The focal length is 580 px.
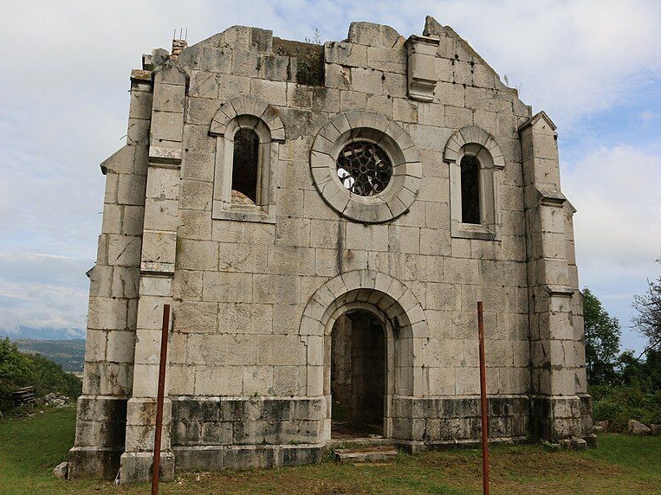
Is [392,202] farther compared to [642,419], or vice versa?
[642,419]

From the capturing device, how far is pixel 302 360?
10459mm

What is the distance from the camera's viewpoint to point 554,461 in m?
10.4

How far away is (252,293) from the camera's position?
410 inches

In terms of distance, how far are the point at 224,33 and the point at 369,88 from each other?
9.89 feet

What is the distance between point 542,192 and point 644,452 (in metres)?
5.77

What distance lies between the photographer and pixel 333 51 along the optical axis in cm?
1159

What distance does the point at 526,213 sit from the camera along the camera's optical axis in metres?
12.3

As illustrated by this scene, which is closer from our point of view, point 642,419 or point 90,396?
point 90,396

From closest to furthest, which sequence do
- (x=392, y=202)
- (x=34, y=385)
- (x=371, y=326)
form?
1. (x=392, y=202)
2. (x=371, y=326)
3. (x=34, y=385)

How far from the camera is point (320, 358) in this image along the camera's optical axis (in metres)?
10.6

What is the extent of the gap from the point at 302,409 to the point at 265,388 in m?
0.76

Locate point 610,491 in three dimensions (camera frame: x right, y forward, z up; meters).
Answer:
(4.20, 8.74, -3.67)

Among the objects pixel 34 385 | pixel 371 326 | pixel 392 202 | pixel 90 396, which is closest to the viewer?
pixel 90 396

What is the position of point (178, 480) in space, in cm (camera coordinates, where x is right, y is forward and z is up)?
(-238, 905, -364)

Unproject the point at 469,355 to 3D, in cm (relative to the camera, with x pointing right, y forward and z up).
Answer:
(270, 1133, -210)

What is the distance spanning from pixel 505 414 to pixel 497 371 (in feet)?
2.70

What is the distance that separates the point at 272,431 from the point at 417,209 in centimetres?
504

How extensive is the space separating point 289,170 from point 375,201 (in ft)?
5.88

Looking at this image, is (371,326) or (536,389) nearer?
(536,389)

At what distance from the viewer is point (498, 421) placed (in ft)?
37.1

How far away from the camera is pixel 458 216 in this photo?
11764mm

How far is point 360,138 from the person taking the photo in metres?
11.8
